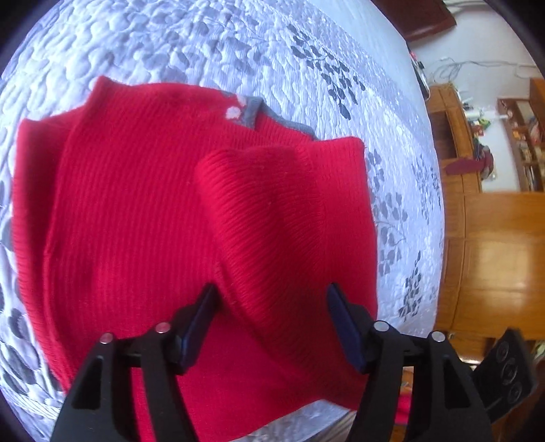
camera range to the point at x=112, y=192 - 0.089 m
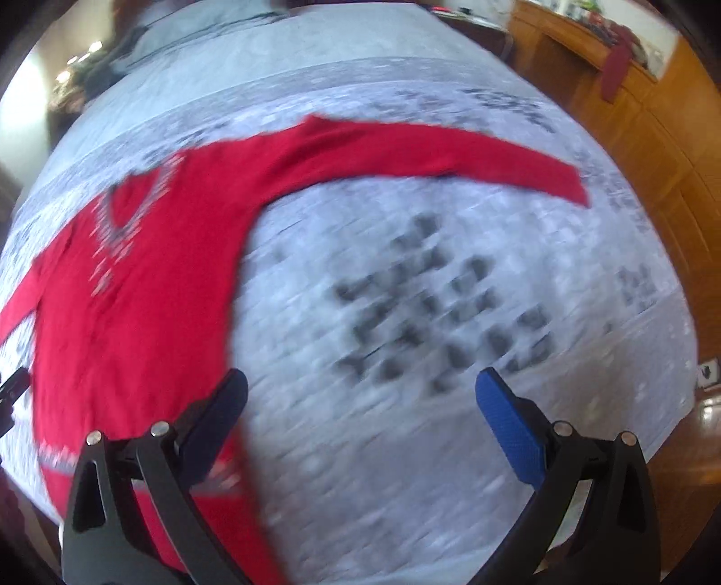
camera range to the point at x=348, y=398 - 0.193 m
